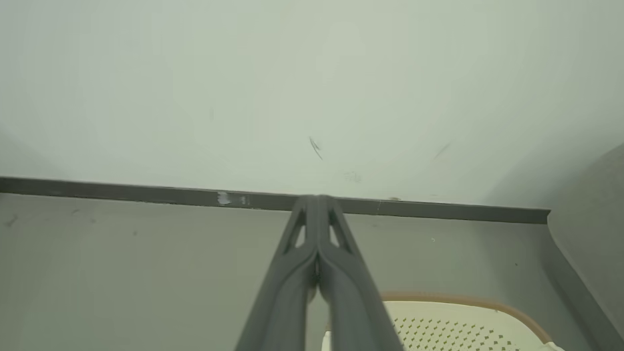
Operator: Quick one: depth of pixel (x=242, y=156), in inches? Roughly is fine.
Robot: 27 inches
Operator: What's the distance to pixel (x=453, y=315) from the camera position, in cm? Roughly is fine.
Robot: 43 centimetres
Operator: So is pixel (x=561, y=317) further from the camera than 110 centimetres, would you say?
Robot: no
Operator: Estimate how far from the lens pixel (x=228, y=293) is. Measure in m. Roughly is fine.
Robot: 0.58 metres
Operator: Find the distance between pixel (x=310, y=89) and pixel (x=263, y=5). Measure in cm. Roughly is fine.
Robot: 15 centimetres
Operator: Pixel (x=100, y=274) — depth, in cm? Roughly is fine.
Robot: 60 centimetres
